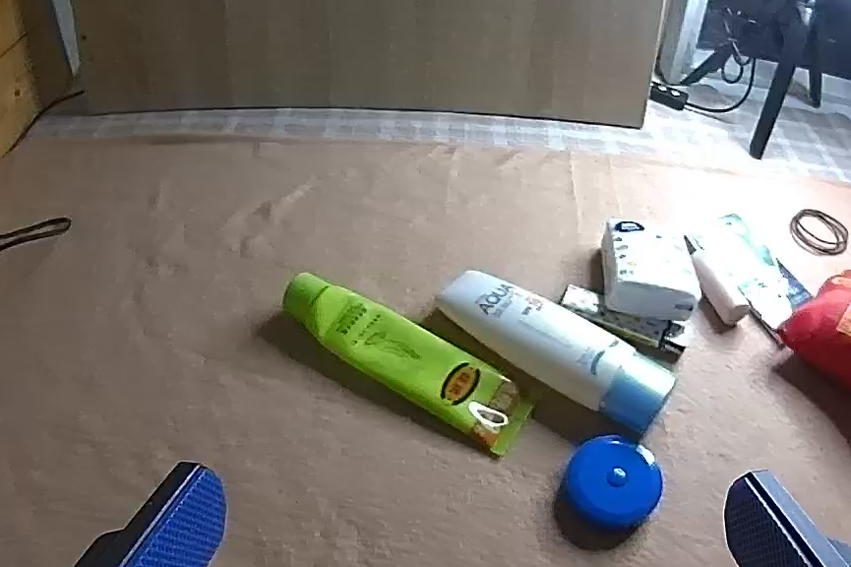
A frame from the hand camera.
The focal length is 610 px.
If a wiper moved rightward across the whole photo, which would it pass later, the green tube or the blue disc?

the blue disc

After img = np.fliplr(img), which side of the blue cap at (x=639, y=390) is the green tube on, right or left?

right

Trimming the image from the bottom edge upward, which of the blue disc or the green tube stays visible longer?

the green tube

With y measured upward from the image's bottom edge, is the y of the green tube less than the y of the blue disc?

no

